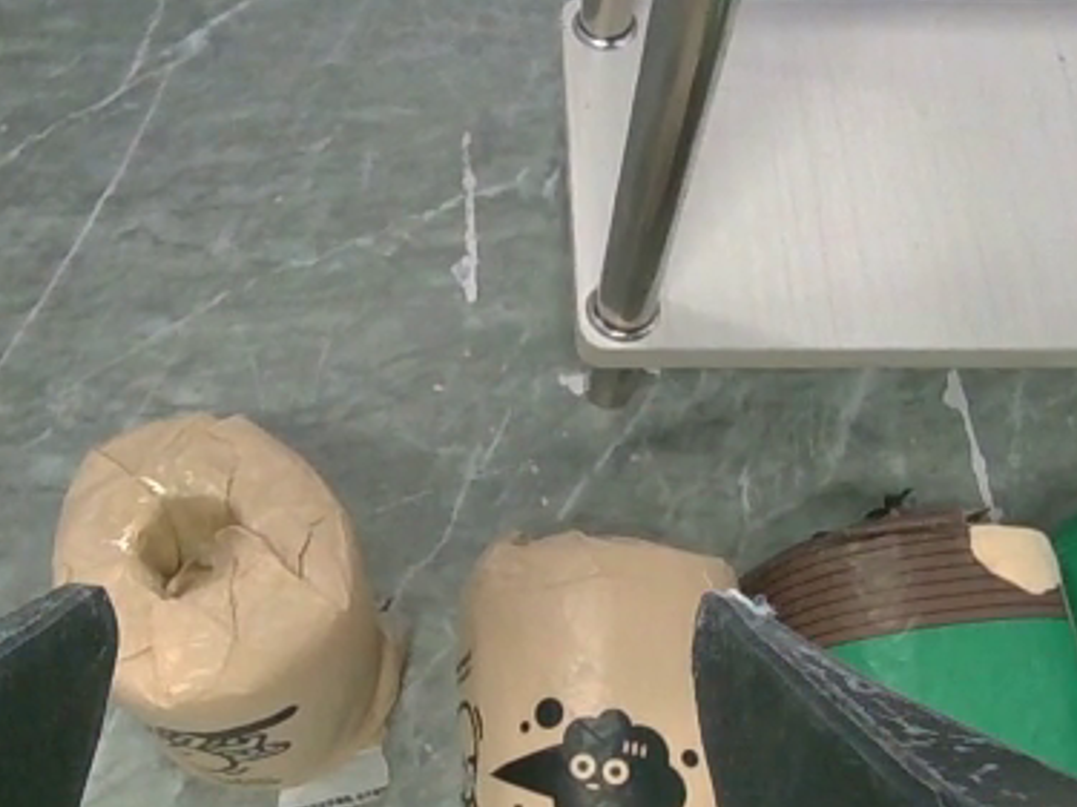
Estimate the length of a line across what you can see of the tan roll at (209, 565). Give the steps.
Actual size ≈ 14.7 cm
Edge pixels: (141, 429), (315, 776)
Size in the image = √((315 − 141)² + (776 − 429)²) = 388 px
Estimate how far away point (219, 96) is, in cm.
60.1
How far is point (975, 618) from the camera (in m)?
0.370
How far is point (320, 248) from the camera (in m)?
0.559
